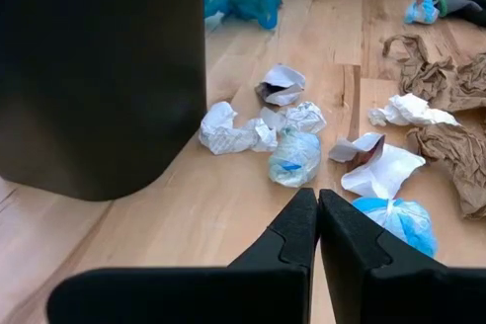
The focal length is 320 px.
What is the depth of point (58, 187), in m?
0.229
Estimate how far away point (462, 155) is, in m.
0.240
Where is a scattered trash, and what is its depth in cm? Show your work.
Location: (386, 164)
Edges: (335, 145), (400, 183)
Size in the image = sqrt((400 - 335)^2 + (183 - 145)^2) = 75 px
Actual size: about 5.7 cm
Distance = focal length * actual size / size in the image = 320 * 5.7 / 75 = 24.3 cm
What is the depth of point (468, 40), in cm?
45.8
